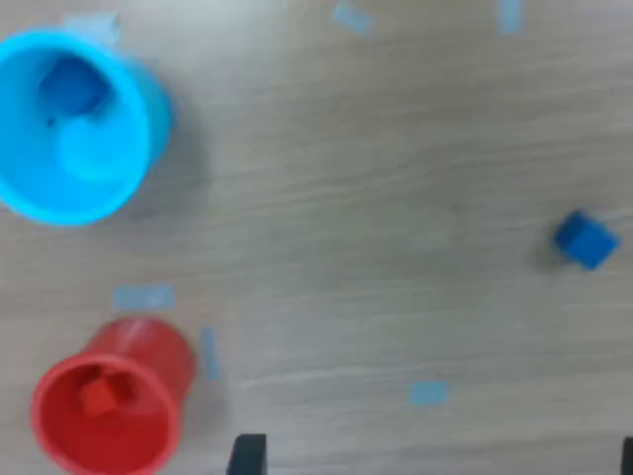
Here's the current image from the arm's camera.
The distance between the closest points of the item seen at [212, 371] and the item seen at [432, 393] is 14.3 cm.
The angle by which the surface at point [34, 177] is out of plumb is 0°.
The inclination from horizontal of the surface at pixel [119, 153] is 7°.
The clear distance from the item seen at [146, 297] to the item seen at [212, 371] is 2.7 cm.
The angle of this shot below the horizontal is 70°.
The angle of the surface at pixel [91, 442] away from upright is 4°.
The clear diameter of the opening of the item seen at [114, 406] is 8.5 cm.
